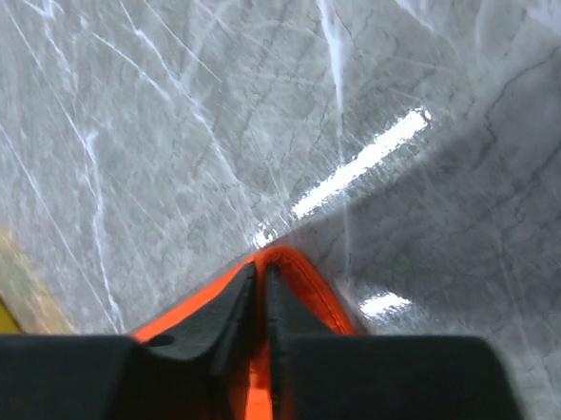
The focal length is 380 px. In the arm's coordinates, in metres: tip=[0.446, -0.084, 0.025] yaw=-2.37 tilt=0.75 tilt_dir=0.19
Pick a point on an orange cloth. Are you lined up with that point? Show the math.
Orange cloth: at (293, 261)
Going straight down, the gripper lands at: (261, 272)
Offset right in the picture ≈ 0.008 m
Offset up in the picture ≈ 0.004 m
Picture right, in the arm's axes = (cos(yaw), sin(yaw)) = (cos(-2.37), sin(-2.37)) = (-0.717, -0.697)
Picture up, in the arm's axes = (-sin(yaw), cos(yaw)) = (0.697, -0.717)
Move = offset right · picture right + offset up · picture up = 0.008 · (-0.717, -0.697) + 0.004 · (0.697, -0.717) = (-0.003, -0.008) m
New position = tip + move = (0.446, -0.084) + (-0.003, -0.008) = (0.443, -0.092) m
Distance to move = √((-0.003)² + (-0.008)²) = 0.009 m
Lined up (within 0.02 m)? 0.009 < 0.02, so yes
